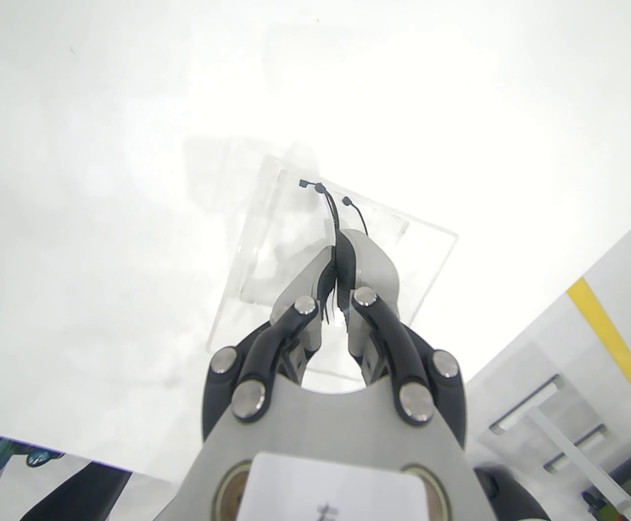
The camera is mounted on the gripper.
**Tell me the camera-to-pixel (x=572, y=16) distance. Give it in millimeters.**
121 millimeters

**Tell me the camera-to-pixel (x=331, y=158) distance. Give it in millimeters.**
125 millimeters

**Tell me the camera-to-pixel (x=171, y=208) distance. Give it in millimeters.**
121 millimeters

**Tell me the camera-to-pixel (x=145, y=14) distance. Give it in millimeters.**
96 millimeters

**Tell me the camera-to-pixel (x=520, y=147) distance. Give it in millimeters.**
139 millimeters

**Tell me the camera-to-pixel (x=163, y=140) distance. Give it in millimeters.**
111 millimeters

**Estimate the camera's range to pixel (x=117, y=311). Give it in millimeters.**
132 millimeters

